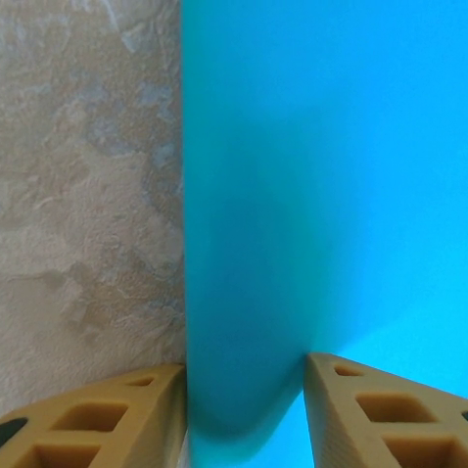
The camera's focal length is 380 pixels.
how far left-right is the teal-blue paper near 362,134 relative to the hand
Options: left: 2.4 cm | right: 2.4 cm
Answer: right: 2.4 cm
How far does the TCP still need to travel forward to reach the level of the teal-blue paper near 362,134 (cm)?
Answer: 0.7 cm
